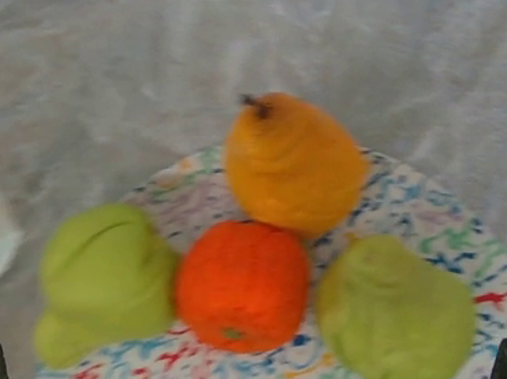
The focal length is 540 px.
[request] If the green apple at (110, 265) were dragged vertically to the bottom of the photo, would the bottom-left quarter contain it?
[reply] yes
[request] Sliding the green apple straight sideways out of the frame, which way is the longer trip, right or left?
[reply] right
